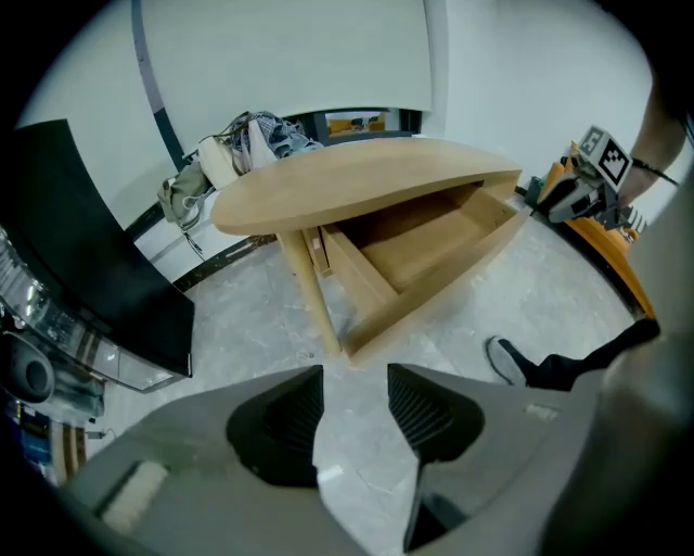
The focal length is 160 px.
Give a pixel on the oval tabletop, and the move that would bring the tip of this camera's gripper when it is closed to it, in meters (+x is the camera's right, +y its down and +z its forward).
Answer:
(357, 179), offset (0.001, -0.185, 0.080)

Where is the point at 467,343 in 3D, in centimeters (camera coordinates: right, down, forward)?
(37.9, 19.8, 44.6)

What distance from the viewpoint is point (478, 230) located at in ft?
0.885

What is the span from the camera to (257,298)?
0.645 m

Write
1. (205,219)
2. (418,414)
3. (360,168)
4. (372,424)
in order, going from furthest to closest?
(205,219), (372,424), (360,168), (418,414)

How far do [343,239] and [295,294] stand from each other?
20.49 inches

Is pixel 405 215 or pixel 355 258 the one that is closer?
pixel 355 258

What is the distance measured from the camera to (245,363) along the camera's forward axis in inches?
18.56

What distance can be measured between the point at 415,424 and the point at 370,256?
21.0 cm

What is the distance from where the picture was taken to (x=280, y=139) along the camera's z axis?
581 mm

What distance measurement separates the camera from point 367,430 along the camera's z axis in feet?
1.104

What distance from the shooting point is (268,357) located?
48.2 cm

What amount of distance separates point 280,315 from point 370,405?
1.406 feet

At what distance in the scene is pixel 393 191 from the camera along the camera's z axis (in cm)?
15.5

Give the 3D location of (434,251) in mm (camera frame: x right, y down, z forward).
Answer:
(133, -49, 242)

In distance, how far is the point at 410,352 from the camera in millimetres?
458

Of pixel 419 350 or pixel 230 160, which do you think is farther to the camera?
pixel 230 160

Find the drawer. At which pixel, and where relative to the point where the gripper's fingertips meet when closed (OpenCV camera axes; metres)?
(428,261), offset (0.110, -0.085, 0.122)

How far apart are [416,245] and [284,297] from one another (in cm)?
54.9

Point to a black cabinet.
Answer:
(98, 272)
